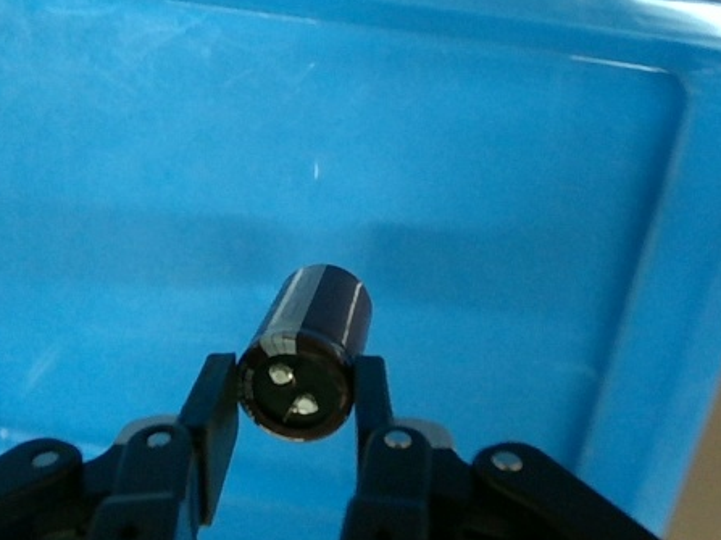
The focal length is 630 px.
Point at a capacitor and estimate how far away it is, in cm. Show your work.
Location: (304, 352)
Edge pixels: (254, 340), (352, 361)
Apparent size = √((352 − 254)² + (361 − 340)²) = 100 px
Real size ≈ 2.4 cm
Distance = focal length × real size / apparent size = 630 × 2.4 / 100 = 15.1 cm
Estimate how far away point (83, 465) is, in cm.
11.3
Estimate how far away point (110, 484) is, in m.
0.11
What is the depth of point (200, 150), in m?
0.23
